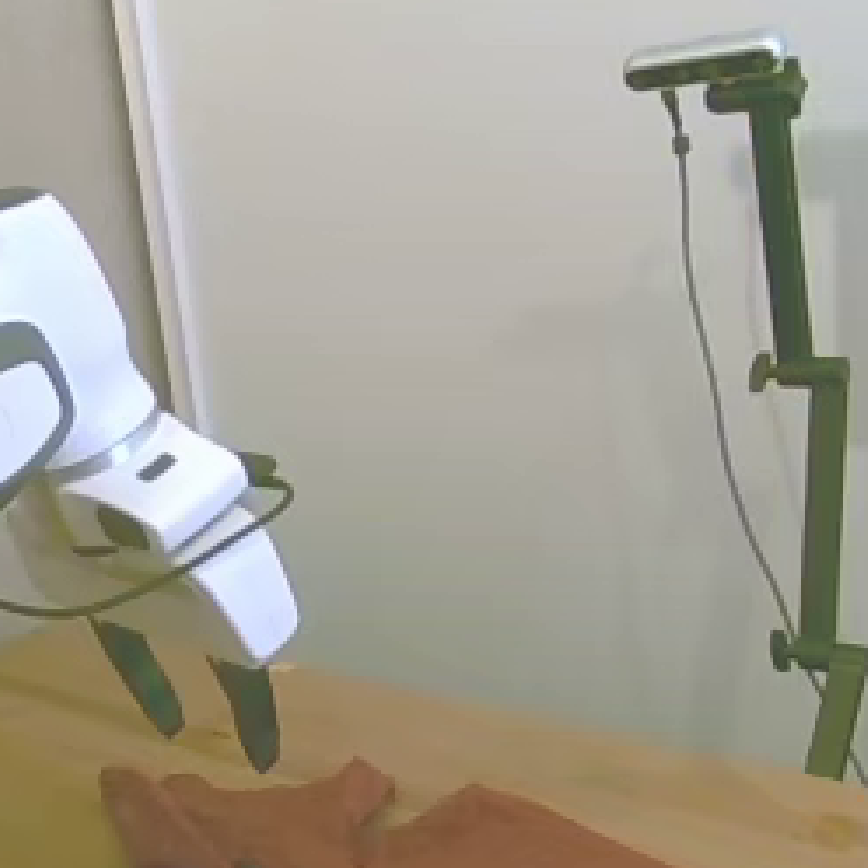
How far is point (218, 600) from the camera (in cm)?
68.4
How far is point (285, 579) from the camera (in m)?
0.70
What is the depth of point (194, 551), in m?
0.68
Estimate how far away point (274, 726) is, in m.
0.79
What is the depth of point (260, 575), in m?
0.69
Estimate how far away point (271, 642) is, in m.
0.70
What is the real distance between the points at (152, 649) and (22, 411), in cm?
24.1
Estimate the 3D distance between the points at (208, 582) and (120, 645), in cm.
16.4
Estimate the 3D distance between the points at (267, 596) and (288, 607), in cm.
1.6
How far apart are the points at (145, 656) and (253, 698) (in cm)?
8.5
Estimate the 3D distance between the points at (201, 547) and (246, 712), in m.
0.13
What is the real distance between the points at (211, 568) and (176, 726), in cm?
20.0
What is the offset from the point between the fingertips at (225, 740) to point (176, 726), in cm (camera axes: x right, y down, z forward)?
-3.0, -0.5, 1.9
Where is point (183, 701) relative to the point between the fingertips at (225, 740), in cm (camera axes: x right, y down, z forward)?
-2.6, -1.9, 2.1
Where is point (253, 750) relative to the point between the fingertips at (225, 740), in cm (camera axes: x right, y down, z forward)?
1.7, -0.3, -4.5
